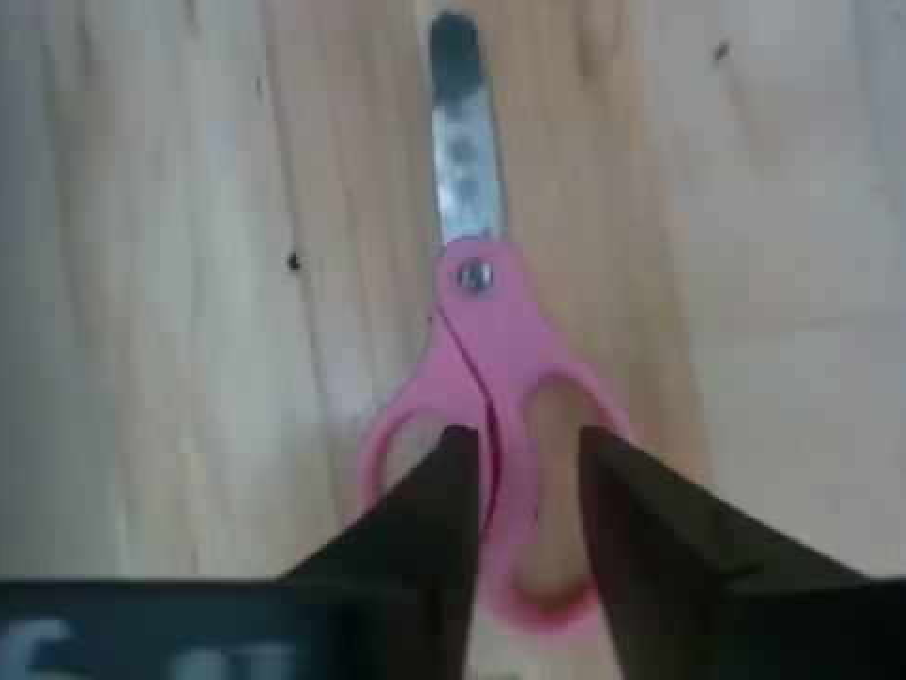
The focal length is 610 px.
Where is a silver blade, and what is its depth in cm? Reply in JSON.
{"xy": [467, 191], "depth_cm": 12.7}
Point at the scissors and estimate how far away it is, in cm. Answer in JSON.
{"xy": [497, 350], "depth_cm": 11.8}
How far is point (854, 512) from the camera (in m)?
0.118
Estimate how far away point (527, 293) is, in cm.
12.0
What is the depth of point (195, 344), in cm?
13.4
